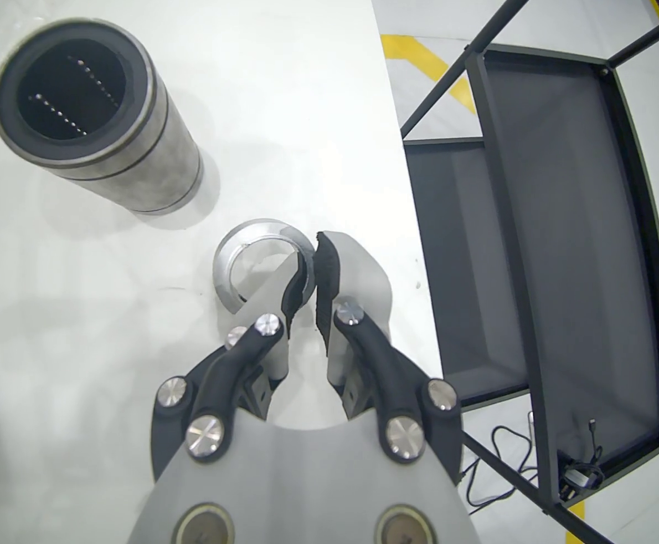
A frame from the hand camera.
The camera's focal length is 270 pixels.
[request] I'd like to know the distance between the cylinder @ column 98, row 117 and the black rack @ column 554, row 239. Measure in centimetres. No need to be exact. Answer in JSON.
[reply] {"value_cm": 58}
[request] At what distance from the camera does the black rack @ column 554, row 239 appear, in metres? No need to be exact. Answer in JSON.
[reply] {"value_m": 0.44}
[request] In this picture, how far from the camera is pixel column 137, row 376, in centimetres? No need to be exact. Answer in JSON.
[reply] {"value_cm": 13}
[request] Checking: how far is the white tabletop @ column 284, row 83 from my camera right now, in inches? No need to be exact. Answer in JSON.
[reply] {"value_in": 6}
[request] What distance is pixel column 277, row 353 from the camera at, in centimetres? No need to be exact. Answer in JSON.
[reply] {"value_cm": 9}
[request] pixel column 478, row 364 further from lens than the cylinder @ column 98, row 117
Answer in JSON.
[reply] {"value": true}
